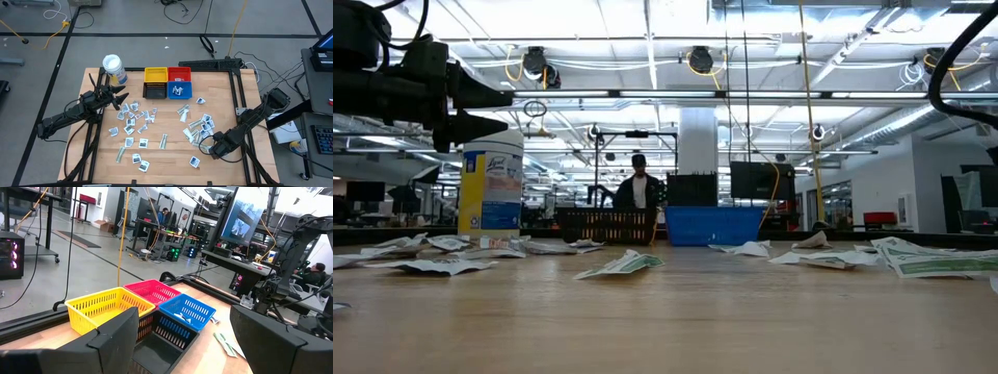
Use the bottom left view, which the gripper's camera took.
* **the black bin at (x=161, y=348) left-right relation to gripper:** left
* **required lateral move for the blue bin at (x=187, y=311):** right
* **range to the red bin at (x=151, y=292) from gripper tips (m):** 0.447
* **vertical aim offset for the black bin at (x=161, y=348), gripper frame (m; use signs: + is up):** -0.196
